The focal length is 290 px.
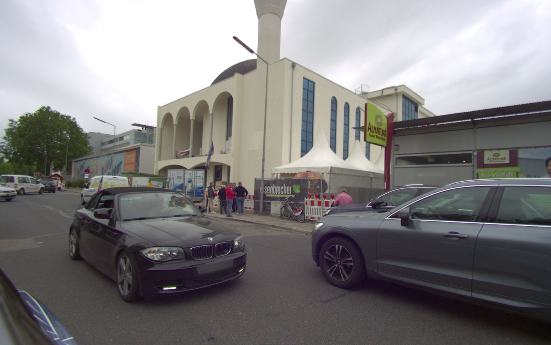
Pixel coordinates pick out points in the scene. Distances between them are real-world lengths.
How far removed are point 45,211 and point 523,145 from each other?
21641 millimetres

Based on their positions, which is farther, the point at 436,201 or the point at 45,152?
the point at 45,152

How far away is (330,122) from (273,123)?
6.79 m

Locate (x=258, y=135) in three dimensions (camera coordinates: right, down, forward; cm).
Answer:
(-106, -295, 2444)

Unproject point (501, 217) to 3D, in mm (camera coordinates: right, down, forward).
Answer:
(2589, 503, 3217)

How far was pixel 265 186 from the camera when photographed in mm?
15570

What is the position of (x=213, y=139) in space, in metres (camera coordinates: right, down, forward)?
(-6.62, -3.59, 32.51)

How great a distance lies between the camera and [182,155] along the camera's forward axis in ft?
113

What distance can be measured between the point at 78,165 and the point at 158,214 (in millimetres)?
83693

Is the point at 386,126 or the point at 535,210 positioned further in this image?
the point at 386,126

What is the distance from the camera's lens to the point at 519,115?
11973 millimetres

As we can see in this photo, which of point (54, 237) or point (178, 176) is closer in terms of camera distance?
point (54, 237)

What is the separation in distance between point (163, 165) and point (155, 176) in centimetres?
220

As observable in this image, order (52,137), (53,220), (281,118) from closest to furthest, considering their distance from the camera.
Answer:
(53,220)
(281,118)
(52,137)

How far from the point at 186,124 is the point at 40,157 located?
64188mm

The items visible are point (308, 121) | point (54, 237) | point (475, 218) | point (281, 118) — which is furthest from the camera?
point (308, 121)

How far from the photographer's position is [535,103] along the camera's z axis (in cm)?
1172

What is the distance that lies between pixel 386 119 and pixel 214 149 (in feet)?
71.9

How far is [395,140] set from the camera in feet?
52.0

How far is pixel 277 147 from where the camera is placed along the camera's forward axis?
23.3 m

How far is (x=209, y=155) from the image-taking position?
2979 cm

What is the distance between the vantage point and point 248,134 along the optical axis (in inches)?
1025

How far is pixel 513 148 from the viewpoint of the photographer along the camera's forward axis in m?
12.2
